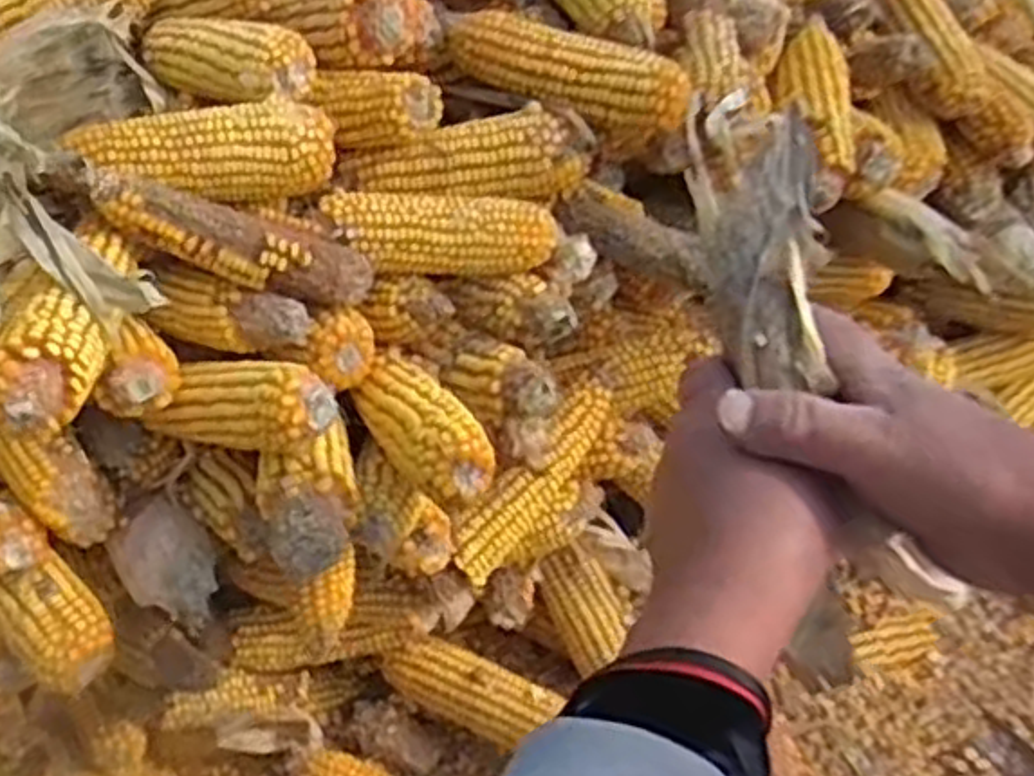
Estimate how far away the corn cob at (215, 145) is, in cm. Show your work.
Opposite edges: (62, 145), (336, 145)
Actual span ≈ 15.8 cm
Span in the image = 336 - 62 = 274 px
Focal length ≈ 1060 px
Distance from the camera = focal length * actual span / span in the image = 1060 * 15.8 / 274 = 61.1 cm
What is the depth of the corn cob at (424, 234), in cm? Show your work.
Opposite edges: (319, 218), (561, 230)
Actual span ≈ 14.5 cm
Span in the image = sqrt((561 - 319)^2 + (230 - 218)^2) = 242 px
Distance from the camera = focal length * actual span / span in the image = 1060 * 14.5 / 242 = 63.5 cm
